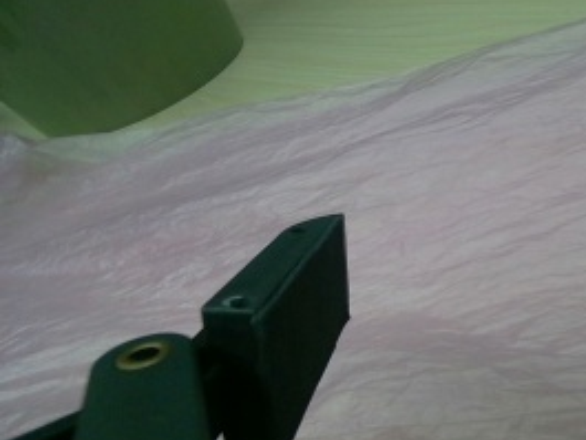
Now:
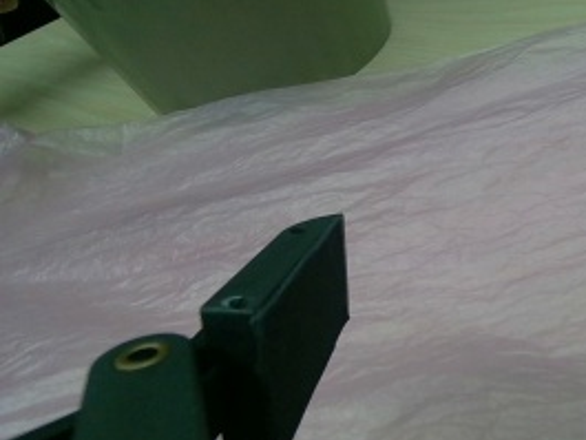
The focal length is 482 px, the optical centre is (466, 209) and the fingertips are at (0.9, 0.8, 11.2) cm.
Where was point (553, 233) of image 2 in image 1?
[490, 227]
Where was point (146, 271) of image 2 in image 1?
[127, 264]
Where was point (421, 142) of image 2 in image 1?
[376, 145]
